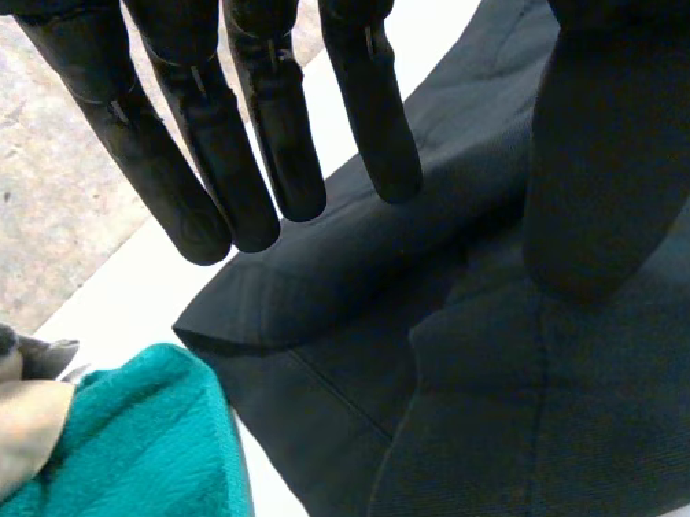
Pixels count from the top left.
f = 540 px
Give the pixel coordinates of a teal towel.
(115, 488)
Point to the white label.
I'd need a view that shows the white label, and this one doesn't.
